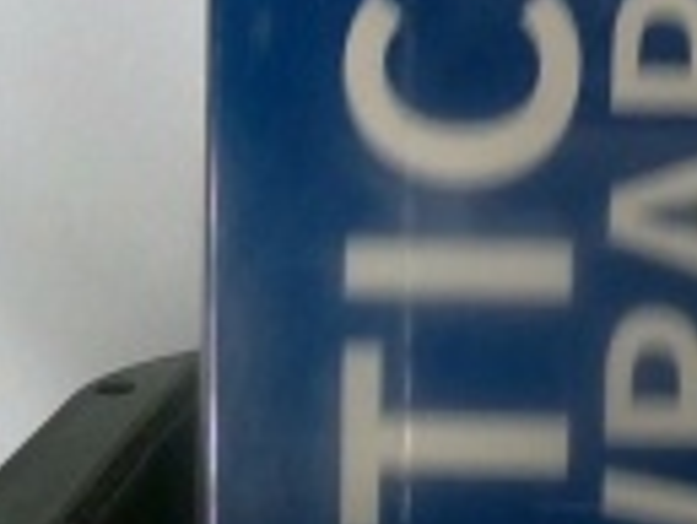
**Question:** Is it more than 3 centimeters from the camera to the point at <283, 434>? Answer in JSON.
**Answer:** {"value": true}

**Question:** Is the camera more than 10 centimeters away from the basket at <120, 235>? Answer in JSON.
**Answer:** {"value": null}

**Question:** Point to the box, then give the depth in centimetres. Answer in JSON.
**Answer:** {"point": [597, 402], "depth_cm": 7}

**Question:** Is the separation between the point at <175, 29> and the camera under 5 centimeters? Answer in JSON.
**Answer:** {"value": false}

